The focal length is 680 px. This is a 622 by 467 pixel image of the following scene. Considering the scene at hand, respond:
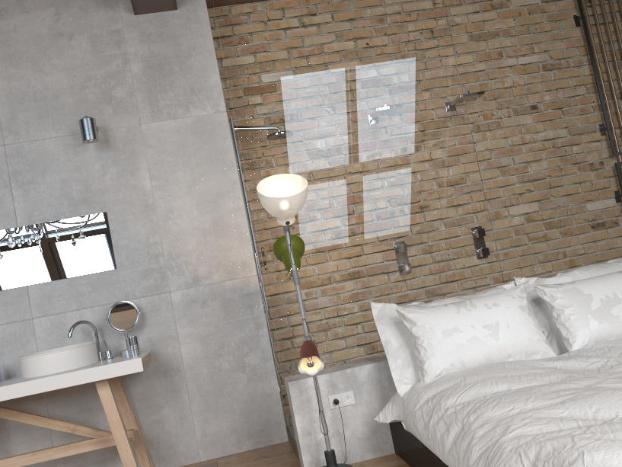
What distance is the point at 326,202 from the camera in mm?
3972

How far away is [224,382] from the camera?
174 inches

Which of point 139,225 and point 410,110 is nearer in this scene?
point 410,110

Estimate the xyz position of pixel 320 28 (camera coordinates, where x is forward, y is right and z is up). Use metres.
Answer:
(4.06, 0.06, 1.24)

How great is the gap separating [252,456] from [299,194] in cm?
184

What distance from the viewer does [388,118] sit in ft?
13.4

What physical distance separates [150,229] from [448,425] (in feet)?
8.07

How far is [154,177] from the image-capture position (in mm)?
4471

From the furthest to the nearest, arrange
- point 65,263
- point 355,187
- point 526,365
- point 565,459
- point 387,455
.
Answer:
point 65,263, point 355,187, point 387,455, point 526,365, point 565,459

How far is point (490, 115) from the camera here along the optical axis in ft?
13.7

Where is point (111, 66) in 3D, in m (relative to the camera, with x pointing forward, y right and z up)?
(4.49, -1.33, 1.11)

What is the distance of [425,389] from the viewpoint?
324cm

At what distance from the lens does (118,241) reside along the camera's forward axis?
4403 millimetres

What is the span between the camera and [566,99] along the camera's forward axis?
13.9 feet

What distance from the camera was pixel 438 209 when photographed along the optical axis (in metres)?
4.06

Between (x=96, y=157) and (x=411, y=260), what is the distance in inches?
84.8

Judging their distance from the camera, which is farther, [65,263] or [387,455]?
[65,263]

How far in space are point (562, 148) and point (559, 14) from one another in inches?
34.4

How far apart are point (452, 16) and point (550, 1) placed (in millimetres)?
674

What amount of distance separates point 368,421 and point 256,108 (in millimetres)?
1887

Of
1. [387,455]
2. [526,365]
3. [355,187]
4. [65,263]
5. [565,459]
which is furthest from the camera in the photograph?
[65,263]

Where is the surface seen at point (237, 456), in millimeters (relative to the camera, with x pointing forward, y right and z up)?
(4299, -462, -1409)
